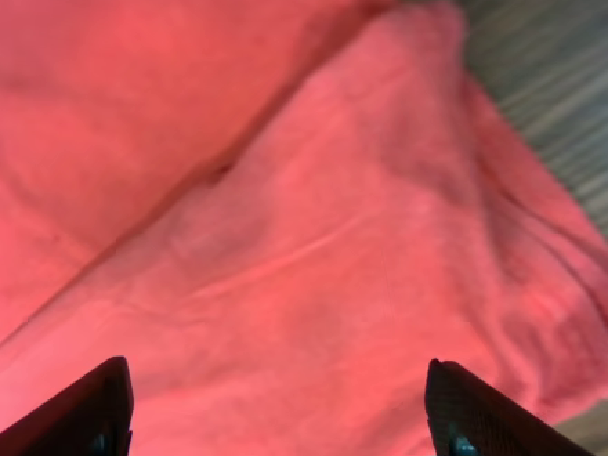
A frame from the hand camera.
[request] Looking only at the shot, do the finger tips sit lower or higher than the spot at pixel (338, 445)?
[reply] Higher.
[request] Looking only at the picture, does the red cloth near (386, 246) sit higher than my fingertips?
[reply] Yes.
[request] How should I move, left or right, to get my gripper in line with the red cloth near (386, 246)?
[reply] Right.
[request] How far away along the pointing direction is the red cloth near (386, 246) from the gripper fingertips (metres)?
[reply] 0.078 m.
